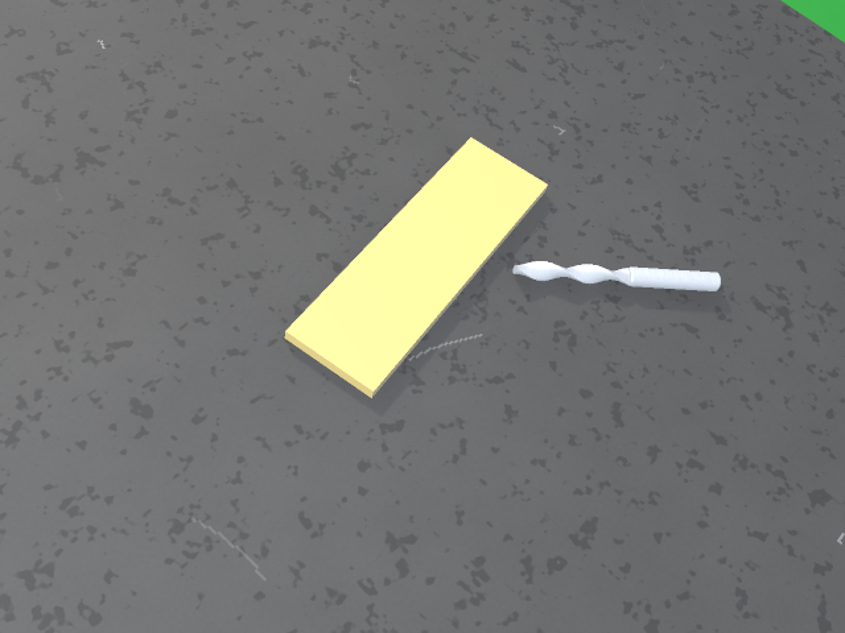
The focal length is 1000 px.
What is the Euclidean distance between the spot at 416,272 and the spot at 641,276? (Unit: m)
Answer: 0.062 m
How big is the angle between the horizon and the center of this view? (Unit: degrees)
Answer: 56 degrees
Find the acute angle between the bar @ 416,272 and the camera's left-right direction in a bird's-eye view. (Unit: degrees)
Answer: 56 degrees
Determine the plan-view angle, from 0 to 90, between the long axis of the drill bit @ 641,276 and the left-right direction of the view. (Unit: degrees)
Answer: 3 degrees
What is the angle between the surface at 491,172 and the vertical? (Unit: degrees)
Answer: 90 degrees
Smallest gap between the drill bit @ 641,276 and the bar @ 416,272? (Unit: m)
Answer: 0.007 m
